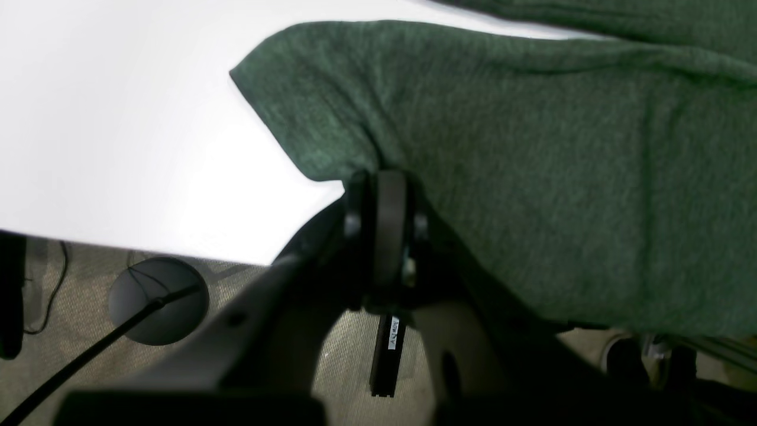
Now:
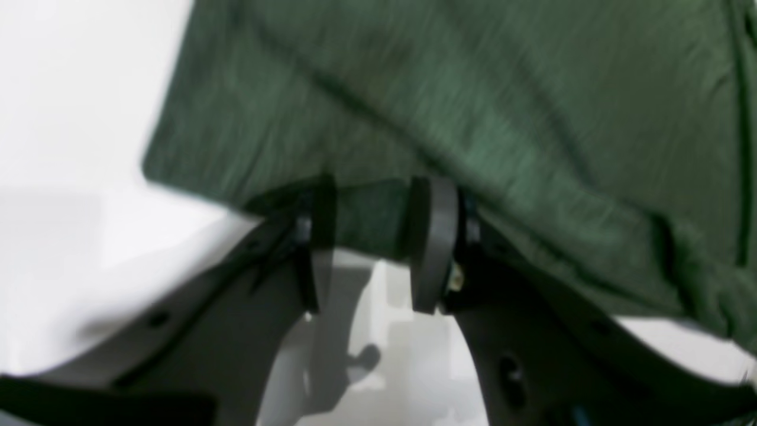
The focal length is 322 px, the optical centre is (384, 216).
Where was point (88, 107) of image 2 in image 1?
out of view
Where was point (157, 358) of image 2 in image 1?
on the gripper
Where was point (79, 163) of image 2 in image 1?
out of view
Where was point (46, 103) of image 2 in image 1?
out of view
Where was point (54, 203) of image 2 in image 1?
out of view
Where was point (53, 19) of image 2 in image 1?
out of view
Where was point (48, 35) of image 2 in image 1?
out of view
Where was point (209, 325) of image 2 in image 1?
on the gripper
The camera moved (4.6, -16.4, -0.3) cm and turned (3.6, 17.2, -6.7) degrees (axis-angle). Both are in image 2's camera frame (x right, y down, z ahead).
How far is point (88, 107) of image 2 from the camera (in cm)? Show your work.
Same point in image 1: out of view, so can't triangulate
Depth by eye ≈ 9.4 cm
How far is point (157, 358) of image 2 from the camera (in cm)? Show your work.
Same point in image 1: it moves with the camera, so can't triangulate
Depth by eye ≈ 5.0 cm
